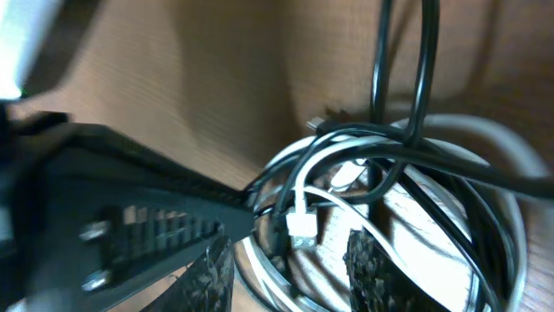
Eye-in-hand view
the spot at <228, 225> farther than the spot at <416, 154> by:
30 mm.
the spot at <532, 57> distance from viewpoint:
96 mm.
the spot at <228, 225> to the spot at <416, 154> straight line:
82 mm.
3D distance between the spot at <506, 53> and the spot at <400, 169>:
52 mm.
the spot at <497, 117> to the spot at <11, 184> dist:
152 mm.
